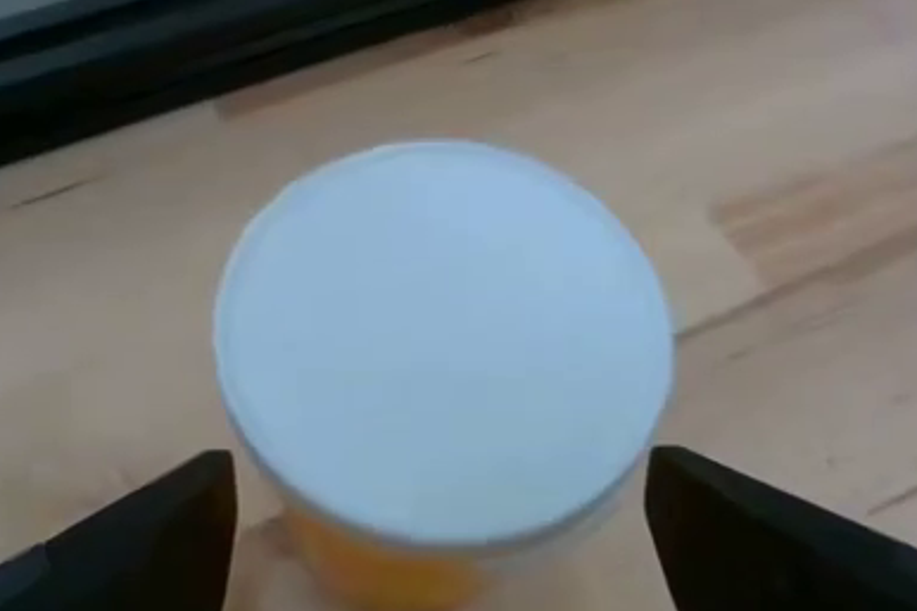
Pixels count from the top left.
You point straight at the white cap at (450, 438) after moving 0.2 centimetres to the left and 1.6 centimetres up.
